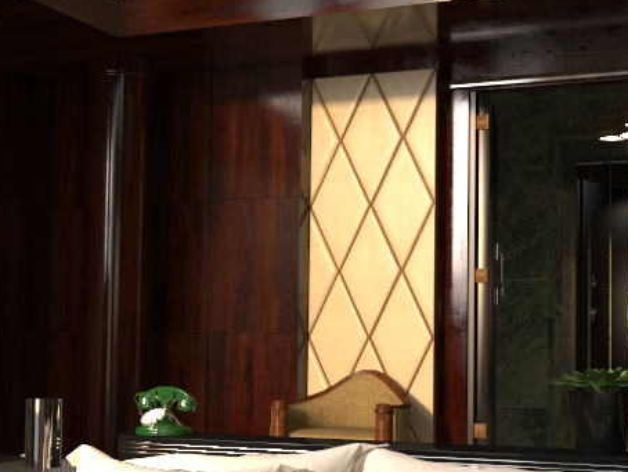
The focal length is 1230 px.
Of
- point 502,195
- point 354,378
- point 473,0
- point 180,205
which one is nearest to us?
point 473,0

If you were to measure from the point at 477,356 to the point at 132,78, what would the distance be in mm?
1971

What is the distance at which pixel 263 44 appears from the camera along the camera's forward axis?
5.28 metres

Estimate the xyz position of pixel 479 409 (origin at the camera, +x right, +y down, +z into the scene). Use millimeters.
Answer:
(723, 756, 5324)

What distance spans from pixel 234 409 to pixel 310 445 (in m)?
2.54

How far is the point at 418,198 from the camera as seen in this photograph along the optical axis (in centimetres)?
535

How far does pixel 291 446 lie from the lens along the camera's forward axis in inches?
120

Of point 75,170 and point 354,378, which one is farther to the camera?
point 75,170

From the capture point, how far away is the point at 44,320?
5.96 meters

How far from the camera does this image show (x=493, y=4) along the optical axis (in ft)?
15.2

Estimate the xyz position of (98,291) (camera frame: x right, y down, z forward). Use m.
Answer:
(-0.95, 0.25, 5.44)

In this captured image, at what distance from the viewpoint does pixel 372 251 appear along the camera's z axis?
5.42m

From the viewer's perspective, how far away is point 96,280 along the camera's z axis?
5447 millimetres

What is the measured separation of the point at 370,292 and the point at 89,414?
4.43ft

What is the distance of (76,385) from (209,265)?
917 millimetres

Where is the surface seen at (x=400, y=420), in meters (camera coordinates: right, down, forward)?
(0.34, 0.73, 4.85)

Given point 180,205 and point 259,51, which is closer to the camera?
point 259,51

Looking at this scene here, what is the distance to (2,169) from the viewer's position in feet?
18.8

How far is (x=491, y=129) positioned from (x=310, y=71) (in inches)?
34.0

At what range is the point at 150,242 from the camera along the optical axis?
18.2 feet

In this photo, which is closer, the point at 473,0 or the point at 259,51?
the point at 473,0

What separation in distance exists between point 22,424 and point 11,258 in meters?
0.79

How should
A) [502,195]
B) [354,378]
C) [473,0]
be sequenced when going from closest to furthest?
[473,0]
[354,378]
[502,195]
